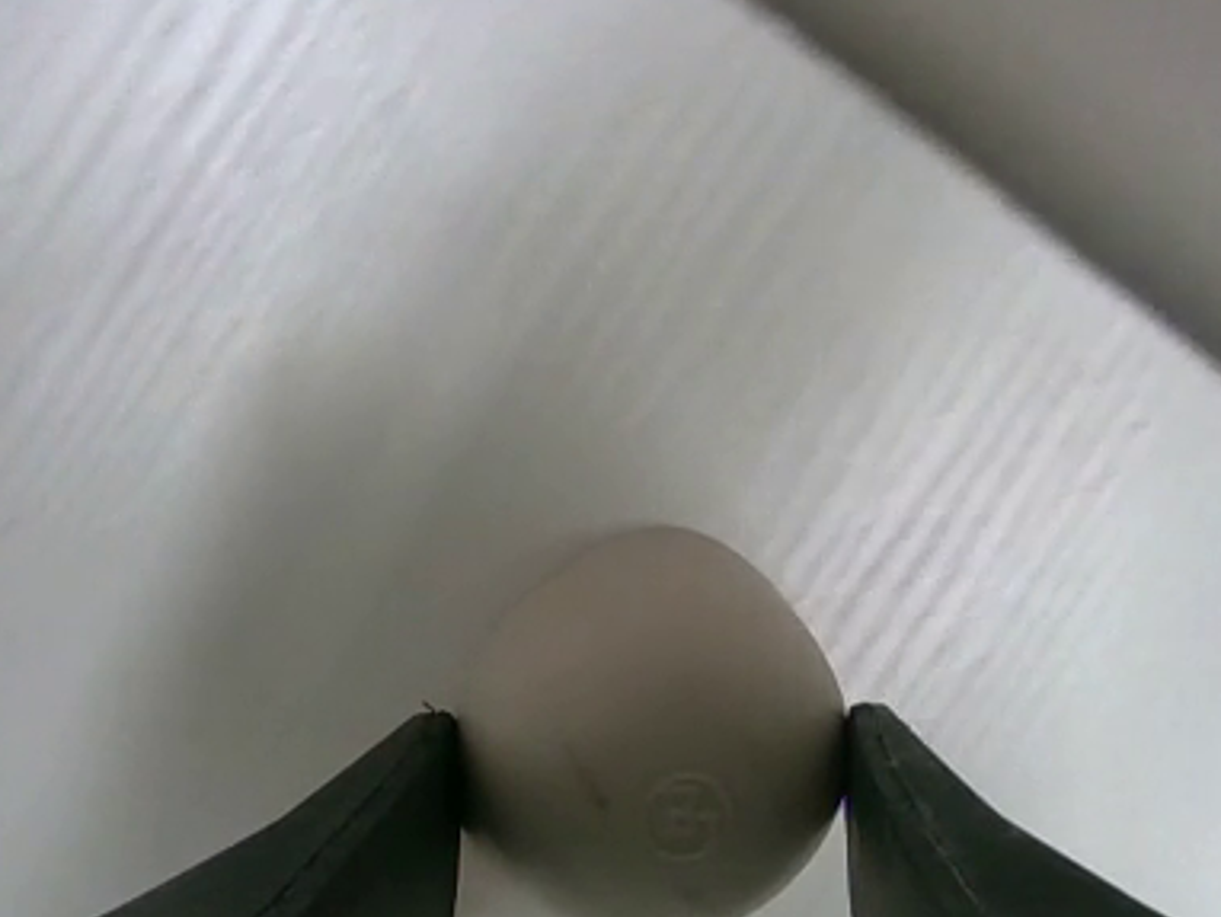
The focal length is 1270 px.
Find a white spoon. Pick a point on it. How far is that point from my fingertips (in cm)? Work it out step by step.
Where the fingertips would meet: at (655, 738), depth ≈ 14.9 cm
White spoon: at (647, 726), depth ≈ 13.1 cm
Forward = object depth - fingertip depth = 13.1 - 14.9 = -1.8 cm
Right of the fingertips ≈ 0.0 cm
Down from the fingertips ≈ -0.3 cm
Distance = sqrt(forward^2 + right^2 + down^2) = sqrt((-1.8)^2 + 0.0^2 + (-0.3)^2) = 1.8 cm
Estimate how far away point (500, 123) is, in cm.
13.7
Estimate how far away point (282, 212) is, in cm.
13.5
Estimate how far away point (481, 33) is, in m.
0.135
